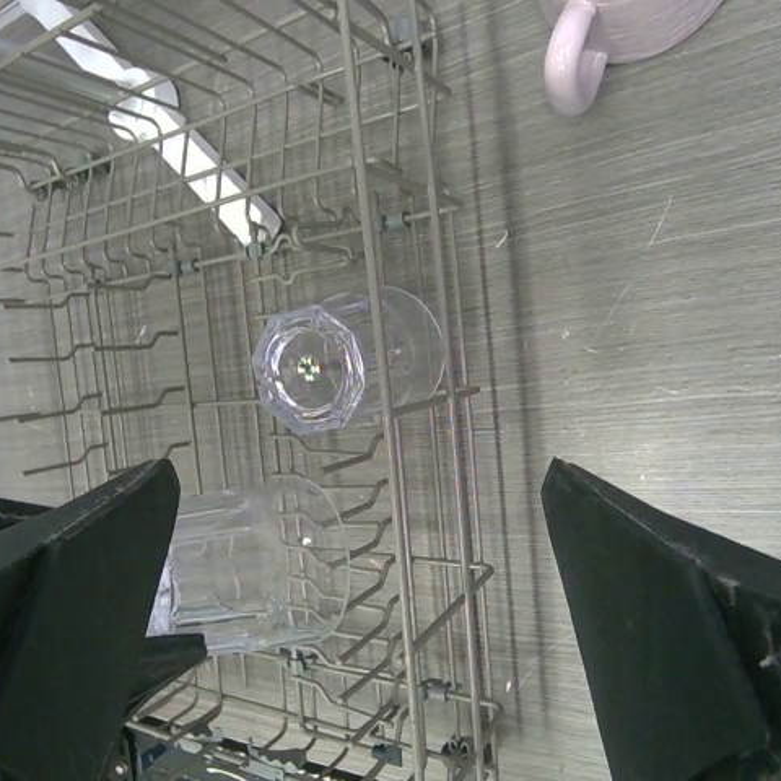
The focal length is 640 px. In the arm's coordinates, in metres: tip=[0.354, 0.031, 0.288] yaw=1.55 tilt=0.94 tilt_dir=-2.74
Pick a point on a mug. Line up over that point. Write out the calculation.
Mug: at (609, 31)
Spot straight below the gripper: (587, 406)
Offset right in the image ≈ 0.020 m
Offset up in the image ≈ 0.194 m
Image right, in the arm's axes = (cos(yaw), sin(yaw)) = (cos(1.55), sin(1.55)) = (0.021, 1.000)
Image up, in the arm's axes = (-sin(yaw), cos(yaw)) = (-1.000, 0.021)
Move = offset right × image right + offset up × image up = 0.020 × (0.021, 1.000) + 0.194 × (-1.000, 0.021) = (-0.194, 0.024) m
Target = tip + move = (0.354, 0.031) + (-0.194, 0.024) = (0.160, 0.055) m
Length of the move = √((-0.194)² + 0.024²) = 0.195 m
Lined up before the move (within 0.02 m)? 0.195 ≥ 0.02, so no
